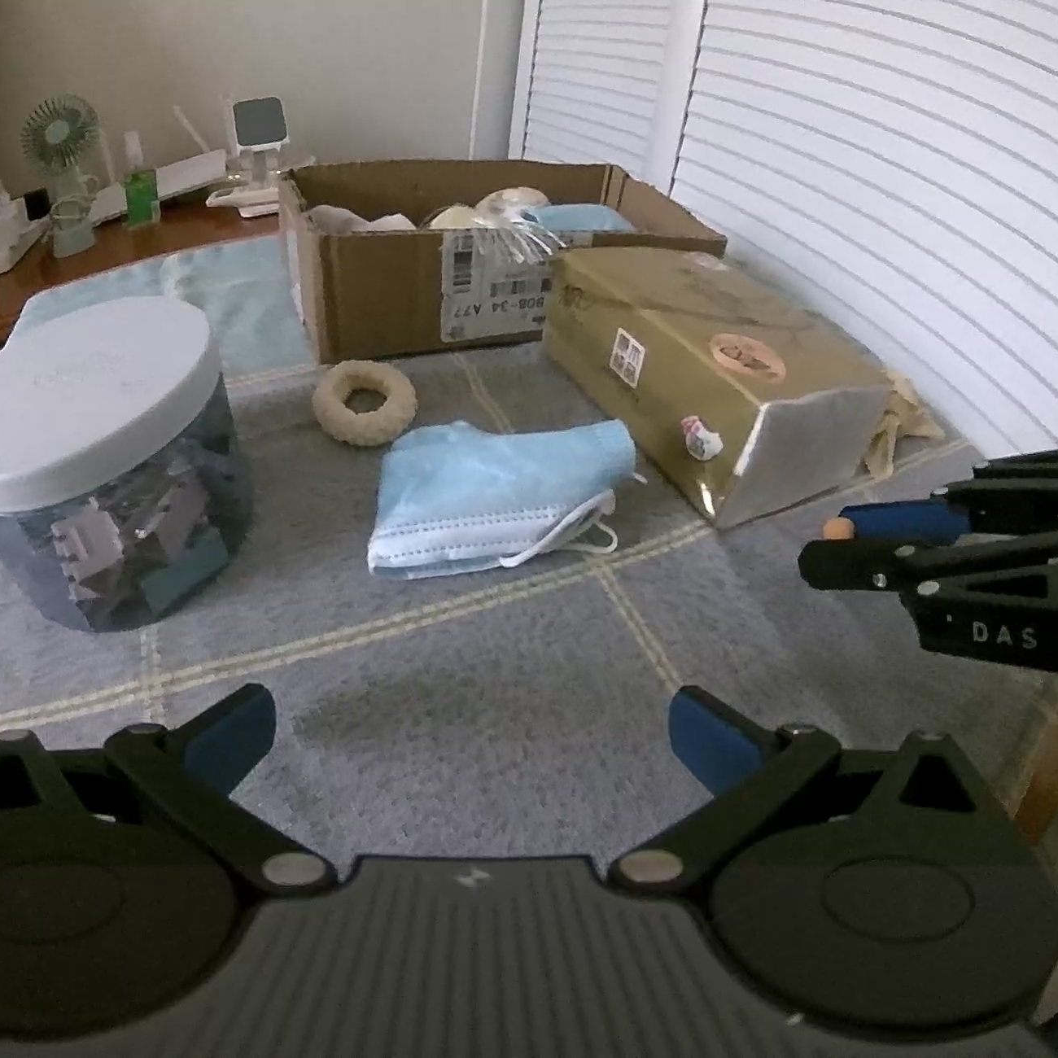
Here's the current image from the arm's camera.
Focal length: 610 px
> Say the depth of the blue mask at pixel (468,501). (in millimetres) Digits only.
183
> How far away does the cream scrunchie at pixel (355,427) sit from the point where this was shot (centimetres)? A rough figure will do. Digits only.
23
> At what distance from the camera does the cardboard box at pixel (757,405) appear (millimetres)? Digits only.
175
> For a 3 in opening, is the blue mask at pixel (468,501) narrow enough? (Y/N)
Y
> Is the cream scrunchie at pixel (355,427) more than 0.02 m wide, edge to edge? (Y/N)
Y
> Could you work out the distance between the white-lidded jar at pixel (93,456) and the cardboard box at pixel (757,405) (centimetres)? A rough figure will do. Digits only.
19
